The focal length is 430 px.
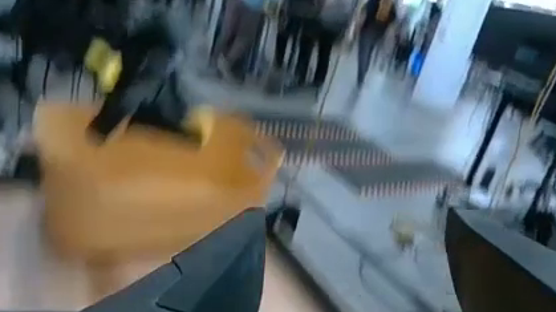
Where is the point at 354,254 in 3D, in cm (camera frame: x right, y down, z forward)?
(42.2, 53.3, 231.6)

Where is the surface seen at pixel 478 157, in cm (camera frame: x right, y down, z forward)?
(164.8, 1.1, 340.3)

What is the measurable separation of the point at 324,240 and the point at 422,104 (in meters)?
3.449

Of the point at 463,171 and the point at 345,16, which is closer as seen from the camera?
the point at 463,171

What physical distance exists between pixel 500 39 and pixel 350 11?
231.2 cm

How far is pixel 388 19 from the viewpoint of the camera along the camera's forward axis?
17.051ft

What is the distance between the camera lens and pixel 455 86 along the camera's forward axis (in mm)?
5009

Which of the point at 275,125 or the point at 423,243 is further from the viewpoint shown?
the point at 275,125

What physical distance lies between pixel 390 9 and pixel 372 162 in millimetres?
2376

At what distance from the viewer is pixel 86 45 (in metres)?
0.425

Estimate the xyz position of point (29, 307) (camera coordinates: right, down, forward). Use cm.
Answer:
(-22.0, 13.5, 40.0)

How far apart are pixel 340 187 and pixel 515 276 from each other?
3.059 m

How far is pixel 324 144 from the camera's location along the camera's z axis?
392.0 centimetres

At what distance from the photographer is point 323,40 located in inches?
196.69

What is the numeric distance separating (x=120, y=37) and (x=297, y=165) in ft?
9.460

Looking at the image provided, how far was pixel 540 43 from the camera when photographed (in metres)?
2.510

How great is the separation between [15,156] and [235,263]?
0.602 m

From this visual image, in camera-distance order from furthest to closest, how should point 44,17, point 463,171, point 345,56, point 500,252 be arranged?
1. point 345,56
2. point 463,171
3. point 44,17
4. point 500,252

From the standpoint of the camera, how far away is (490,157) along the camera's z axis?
348.6 centimetres

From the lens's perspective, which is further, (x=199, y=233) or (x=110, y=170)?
(x=110, y=170)

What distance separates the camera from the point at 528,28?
2.597m

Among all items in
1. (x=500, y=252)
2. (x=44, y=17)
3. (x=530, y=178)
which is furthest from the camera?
(x=530, y=178)

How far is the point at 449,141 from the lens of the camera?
15.557ft
